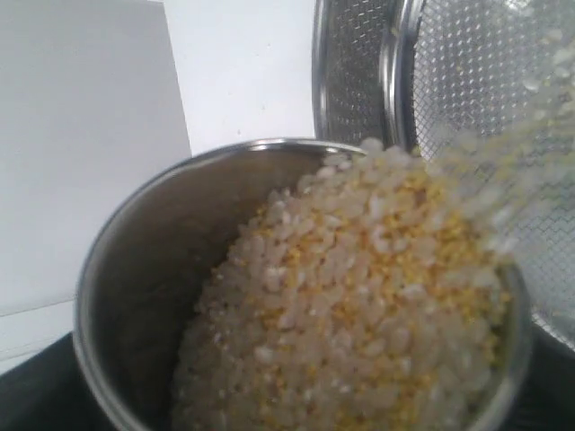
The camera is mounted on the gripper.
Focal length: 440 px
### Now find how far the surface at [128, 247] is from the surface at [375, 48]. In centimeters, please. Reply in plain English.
It's about 12.5 cm.

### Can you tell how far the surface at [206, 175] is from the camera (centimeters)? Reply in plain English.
10.5 cm, roughly.

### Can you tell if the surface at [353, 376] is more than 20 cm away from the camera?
no

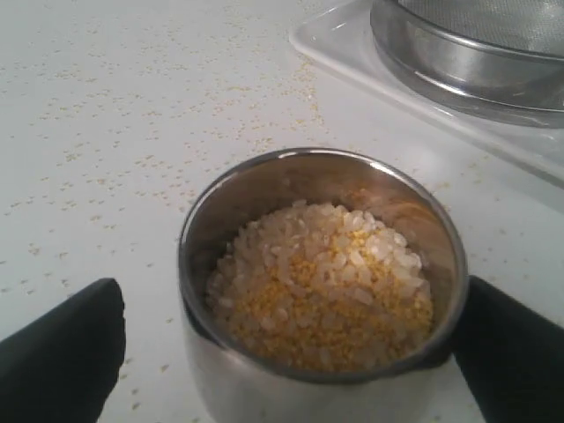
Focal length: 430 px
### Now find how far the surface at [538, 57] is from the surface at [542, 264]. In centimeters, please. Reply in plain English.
It's about 10.2 cm.

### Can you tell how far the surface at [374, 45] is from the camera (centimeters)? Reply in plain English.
30.8 cm, roughly.

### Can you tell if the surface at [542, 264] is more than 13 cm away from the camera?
yes

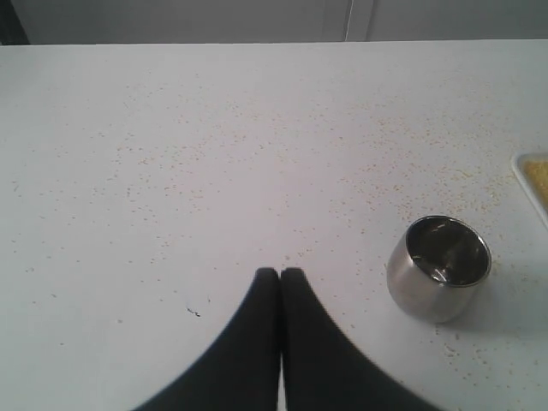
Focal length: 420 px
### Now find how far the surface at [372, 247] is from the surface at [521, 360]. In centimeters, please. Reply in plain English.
It's about 15.2 cm.

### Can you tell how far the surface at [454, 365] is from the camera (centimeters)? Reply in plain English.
35.0 cm, roughly.

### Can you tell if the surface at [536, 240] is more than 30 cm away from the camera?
yes

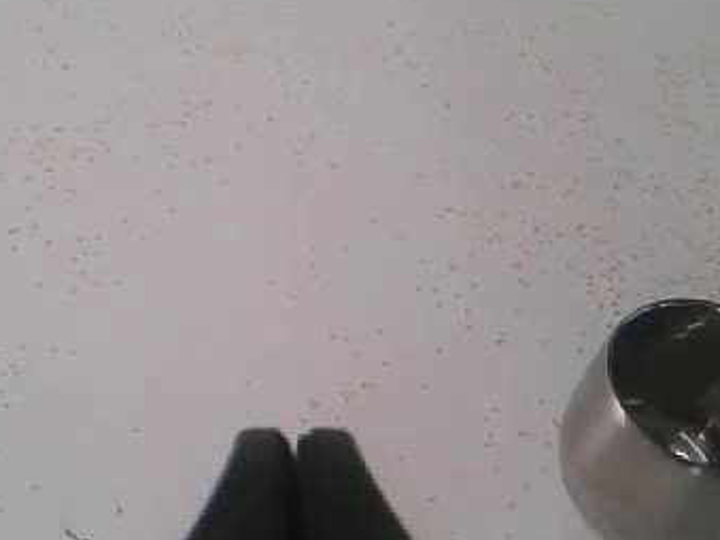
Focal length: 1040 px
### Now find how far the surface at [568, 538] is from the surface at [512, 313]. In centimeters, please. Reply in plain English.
It's about 10.1 cm.

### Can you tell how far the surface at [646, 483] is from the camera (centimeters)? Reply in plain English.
34.7 cm, roughly.

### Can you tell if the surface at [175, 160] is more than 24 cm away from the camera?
yes

